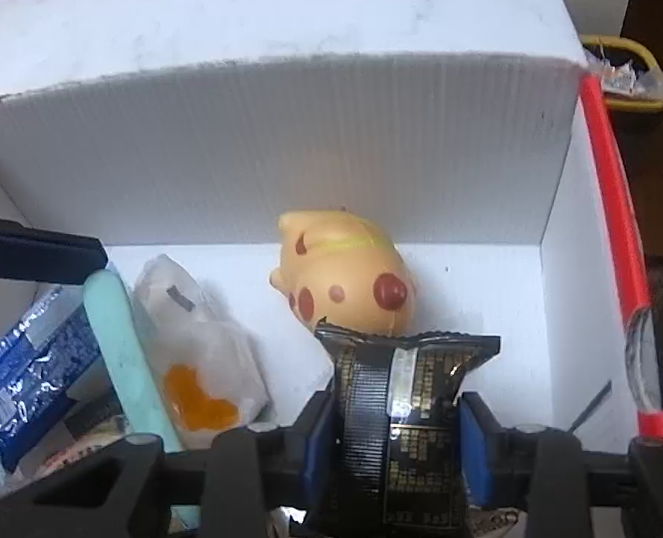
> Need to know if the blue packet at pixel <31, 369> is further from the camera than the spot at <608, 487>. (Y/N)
Y.
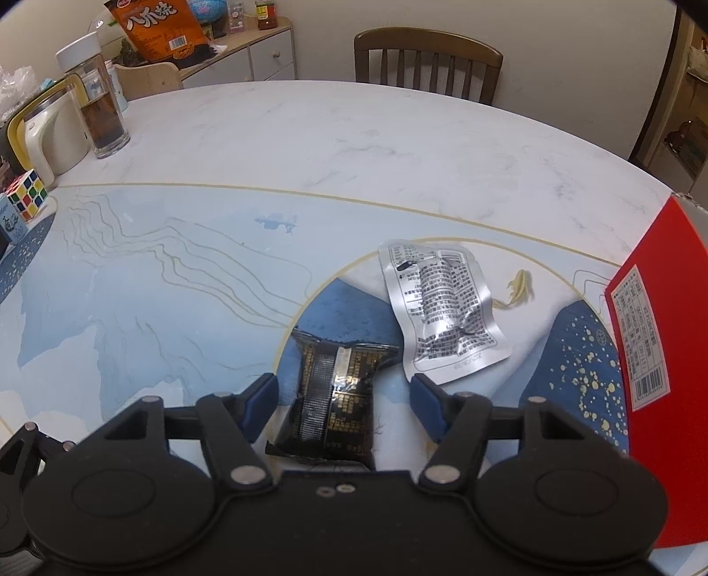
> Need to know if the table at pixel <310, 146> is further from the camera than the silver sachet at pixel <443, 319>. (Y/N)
Y.
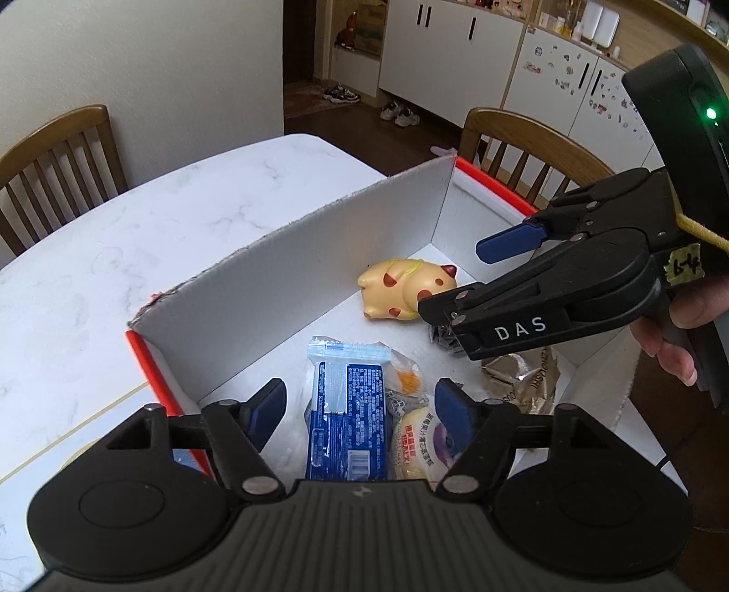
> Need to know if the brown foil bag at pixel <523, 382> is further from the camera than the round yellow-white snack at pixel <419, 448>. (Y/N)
Y.
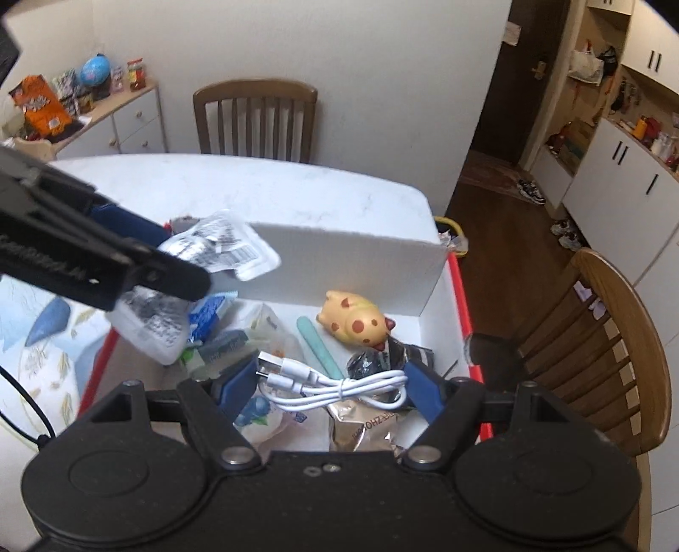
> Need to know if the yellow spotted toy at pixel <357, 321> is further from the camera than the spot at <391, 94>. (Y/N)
N.
